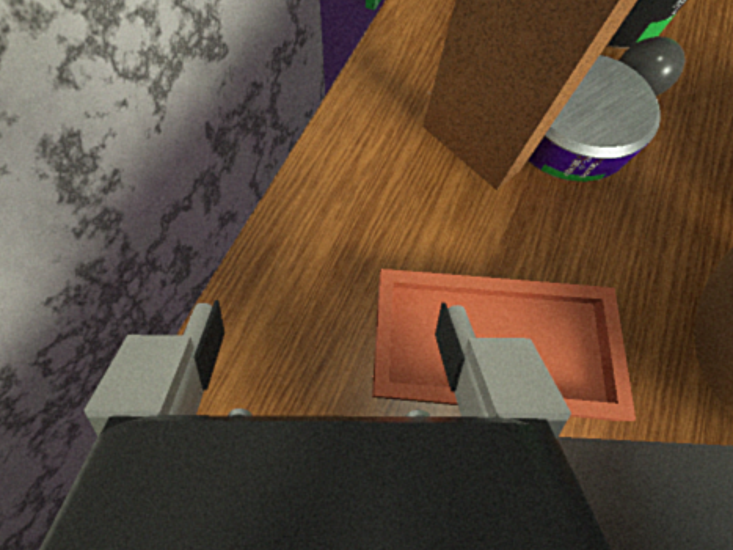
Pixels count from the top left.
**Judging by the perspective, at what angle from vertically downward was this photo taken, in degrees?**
20

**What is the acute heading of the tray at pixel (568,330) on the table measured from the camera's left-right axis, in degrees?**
4

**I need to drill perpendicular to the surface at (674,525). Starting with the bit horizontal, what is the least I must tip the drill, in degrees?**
0

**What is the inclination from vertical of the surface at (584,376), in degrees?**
90

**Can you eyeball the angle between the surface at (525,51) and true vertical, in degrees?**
0

